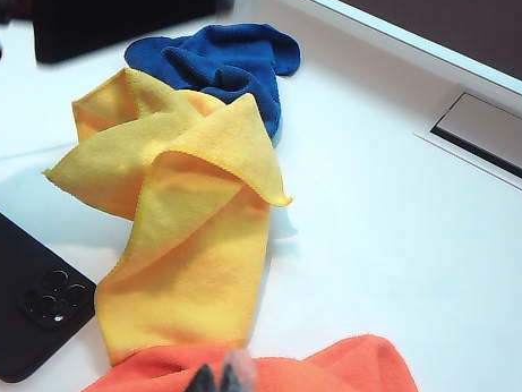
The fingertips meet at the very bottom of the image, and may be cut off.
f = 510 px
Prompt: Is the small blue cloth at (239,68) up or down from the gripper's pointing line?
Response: down

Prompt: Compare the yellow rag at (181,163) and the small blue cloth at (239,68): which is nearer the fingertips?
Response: yellow rag

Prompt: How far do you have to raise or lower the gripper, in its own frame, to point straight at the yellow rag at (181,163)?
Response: 9.1 cm down

